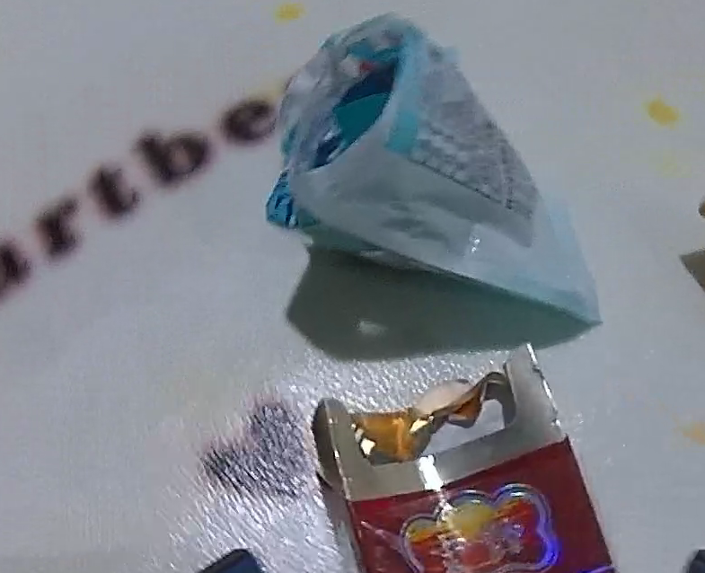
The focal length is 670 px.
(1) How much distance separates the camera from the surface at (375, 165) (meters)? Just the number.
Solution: 0.138
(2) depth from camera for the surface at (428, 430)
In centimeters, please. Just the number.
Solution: 15.0
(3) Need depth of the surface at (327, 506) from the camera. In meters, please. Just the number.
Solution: 0.161
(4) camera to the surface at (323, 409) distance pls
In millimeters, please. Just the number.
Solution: 157
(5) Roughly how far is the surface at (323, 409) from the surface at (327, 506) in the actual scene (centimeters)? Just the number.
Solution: 2.6
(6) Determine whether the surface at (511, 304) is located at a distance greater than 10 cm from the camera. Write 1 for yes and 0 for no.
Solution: 1
